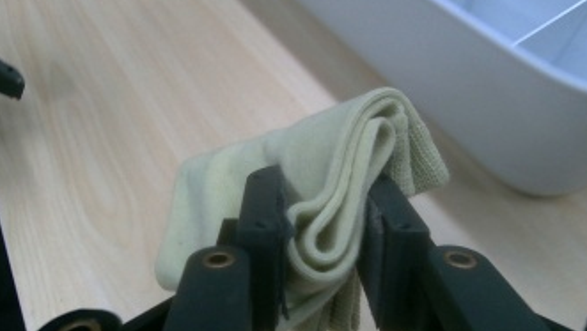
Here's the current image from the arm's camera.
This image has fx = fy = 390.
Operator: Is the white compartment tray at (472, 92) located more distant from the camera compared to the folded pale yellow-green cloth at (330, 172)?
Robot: yep
